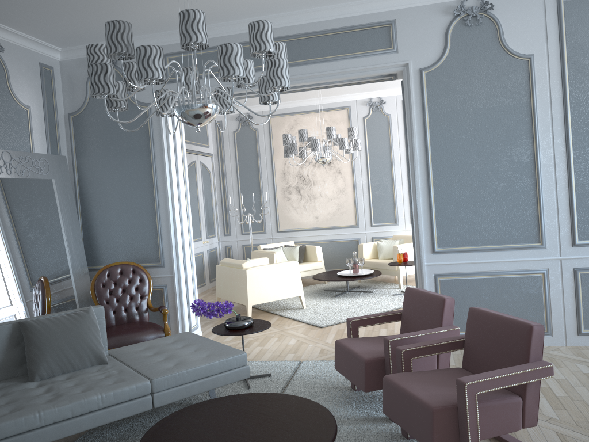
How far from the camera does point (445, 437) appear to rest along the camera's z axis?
2091mm

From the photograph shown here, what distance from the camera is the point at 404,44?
13.0ft

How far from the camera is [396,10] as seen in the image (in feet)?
13.0

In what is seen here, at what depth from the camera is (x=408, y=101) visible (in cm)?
399

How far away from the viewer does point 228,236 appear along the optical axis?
8.20m

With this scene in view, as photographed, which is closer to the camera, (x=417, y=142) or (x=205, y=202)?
(x=417, y=142)

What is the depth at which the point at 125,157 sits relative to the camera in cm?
453

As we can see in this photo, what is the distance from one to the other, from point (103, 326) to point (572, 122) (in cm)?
356

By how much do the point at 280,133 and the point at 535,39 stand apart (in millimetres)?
4634

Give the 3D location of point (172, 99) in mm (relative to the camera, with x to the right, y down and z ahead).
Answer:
(-697, -643, 2910)

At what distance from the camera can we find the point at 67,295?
425 cm

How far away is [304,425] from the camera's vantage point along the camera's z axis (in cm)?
229

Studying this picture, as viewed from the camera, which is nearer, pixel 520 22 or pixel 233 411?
pixel 233 411

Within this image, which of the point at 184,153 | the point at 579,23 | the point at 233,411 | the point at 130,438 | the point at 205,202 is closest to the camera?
the point at 233,411

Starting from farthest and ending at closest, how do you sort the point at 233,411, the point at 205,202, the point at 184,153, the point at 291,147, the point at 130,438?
the point at 205,202
the point at 291,147
the point at 184,153
the point at 130,438
the point at 233,411

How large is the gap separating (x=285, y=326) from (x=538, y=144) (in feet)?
9.22

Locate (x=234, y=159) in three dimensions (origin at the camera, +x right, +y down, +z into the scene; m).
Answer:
(-0.96, -0.83, 8.13)

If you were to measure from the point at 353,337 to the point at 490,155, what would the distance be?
5.82 feet

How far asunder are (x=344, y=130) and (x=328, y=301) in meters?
2.86

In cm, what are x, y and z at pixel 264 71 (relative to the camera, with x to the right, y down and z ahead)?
(-25, -116, 422)

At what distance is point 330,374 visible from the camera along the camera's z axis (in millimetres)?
3553

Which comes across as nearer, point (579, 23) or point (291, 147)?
point (579, 23)

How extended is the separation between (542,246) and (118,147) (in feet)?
11.8
